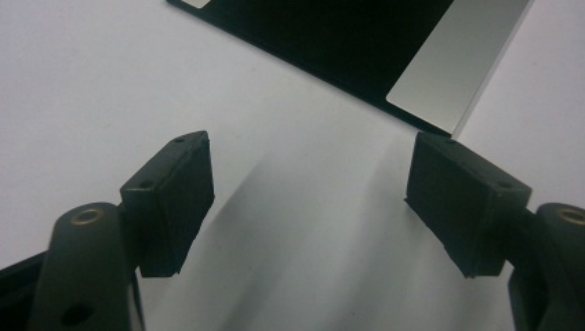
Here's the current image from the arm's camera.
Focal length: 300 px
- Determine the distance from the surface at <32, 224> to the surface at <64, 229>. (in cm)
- 7.2 centimetres
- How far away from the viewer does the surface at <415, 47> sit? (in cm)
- 13.6 centimetres
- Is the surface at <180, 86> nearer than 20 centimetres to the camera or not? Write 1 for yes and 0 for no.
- 1
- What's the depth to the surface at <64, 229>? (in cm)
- 6.0 centimetres
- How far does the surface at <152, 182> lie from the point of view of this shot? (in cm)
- 6.7 centimetres
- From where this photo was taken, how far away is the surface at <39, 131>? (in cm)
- 12.9 centimetres
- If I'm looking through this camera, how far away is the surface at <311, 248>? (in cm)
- 10.3 centimetres
